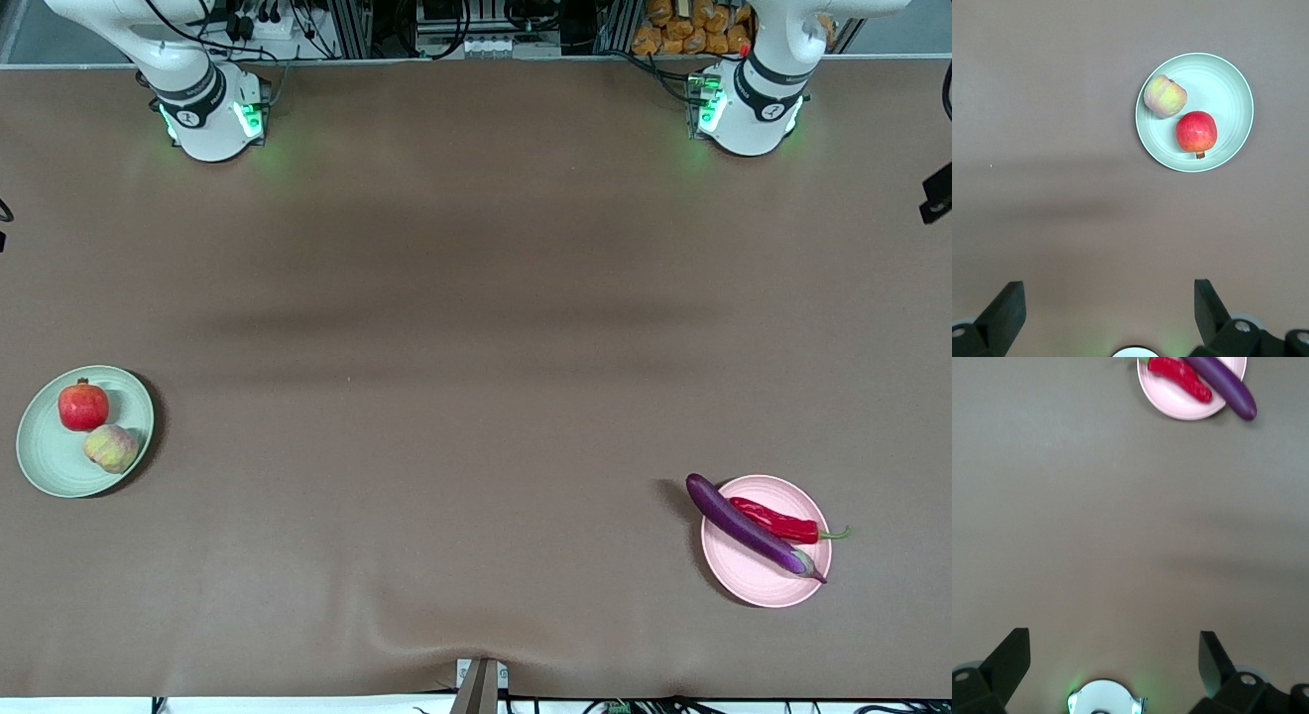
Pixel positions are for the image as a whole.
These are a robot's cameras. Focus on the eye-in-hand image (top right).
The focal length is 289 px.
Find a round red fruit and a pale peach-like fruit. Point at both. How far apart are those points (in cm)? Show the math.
Round red fruit: pixel (1195, 132), depth: about 51.2 cm
Pale peach-like fruit: pixel (1165, 96), depth: about 50.8 cm
Difference across the image: about 8.3 cm
Depth difference = 51.2 - 50.8 = 0.4 cm
Total distance = sqrt(difference across the image^2 + depth difference^2) = sqrt(8.3^2 + 0.4^2) = 8.3 cm
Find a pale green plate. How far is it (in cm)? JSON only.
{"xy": [1227, 81], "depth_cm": 54.3}
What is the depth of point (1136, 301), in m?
0.67
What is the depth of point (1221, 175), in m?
0.59
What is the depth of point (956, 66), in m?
0.57
